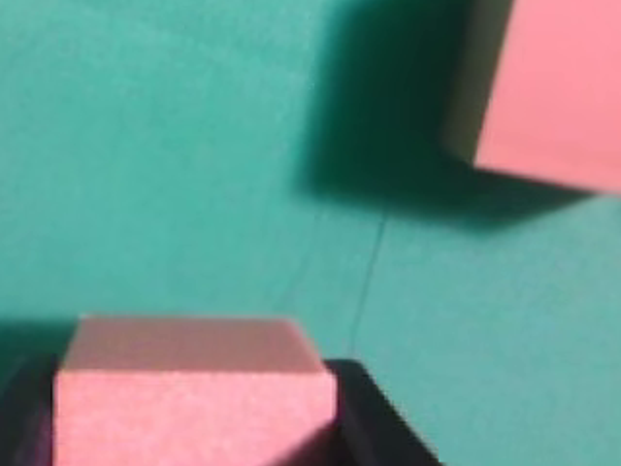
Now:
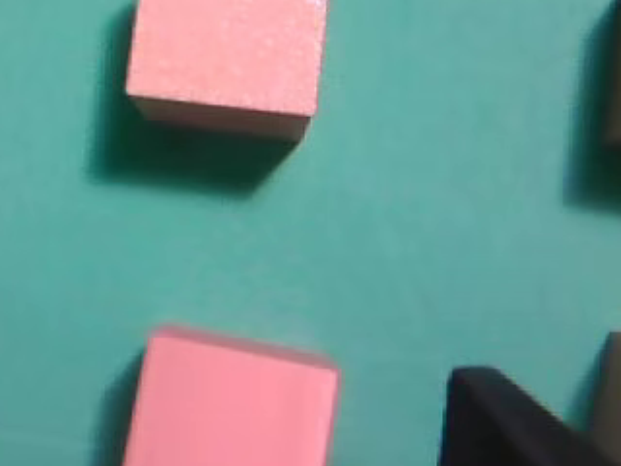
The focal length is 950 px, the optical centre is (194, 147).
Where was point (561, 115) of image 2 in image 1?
out of view
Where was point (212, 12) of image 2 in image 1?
out of view
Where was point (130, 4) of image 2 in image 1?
out of view
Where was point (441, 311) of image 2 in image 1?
out of view
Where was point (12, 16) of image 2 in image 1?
out of view
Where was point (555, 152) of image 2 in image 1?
out of view
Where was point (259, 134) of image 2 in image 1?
out of view
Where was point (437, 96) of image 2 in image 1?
out of view
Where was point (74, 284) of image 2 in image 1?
out of view
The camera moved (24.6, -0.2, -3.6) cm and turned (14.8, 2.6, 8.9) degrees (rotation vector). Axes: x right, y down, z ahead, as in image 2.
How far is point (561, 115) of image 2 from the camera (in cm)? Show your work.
Match in image 1: out of view, so can't triangulate
Estimated depth ≈ 17.8 cm
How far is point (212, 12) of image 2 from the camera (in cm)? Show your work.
Match in image 1: out of view, so can't triangulate
Estimated depth ≈ 15.3 cm
